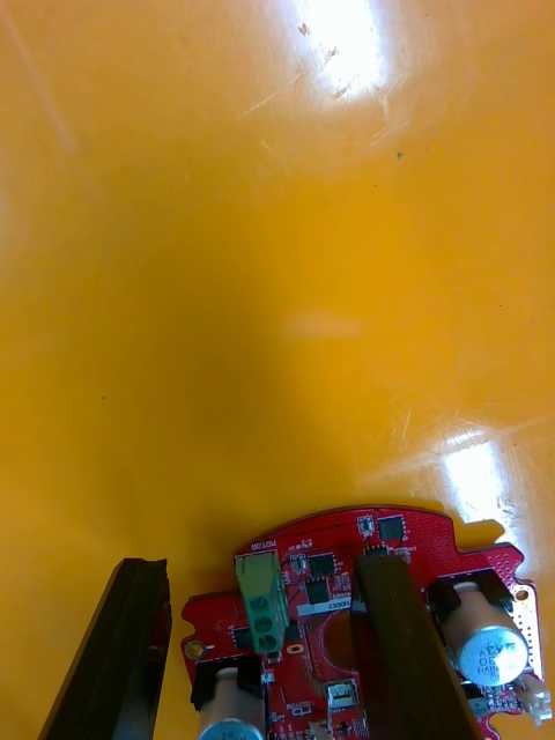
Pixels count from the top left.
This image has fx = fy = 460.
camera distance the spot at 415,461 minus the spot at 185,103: 3 centimetres.
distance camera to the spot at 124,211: 9 centimetres.
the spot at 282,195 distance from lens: 9 centimetres.
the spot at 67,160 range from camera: 8 centimetres.
